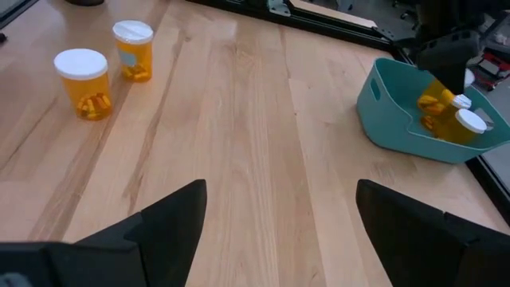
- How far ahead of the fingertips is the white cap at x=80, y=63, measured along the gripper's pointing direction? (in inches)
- 6.7 inches
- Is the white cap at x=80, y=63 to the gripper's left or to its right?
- Left
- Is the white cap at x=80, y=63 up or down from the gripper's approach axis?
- Up
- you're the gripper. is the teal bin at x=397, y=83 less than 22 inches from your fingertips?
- Yes
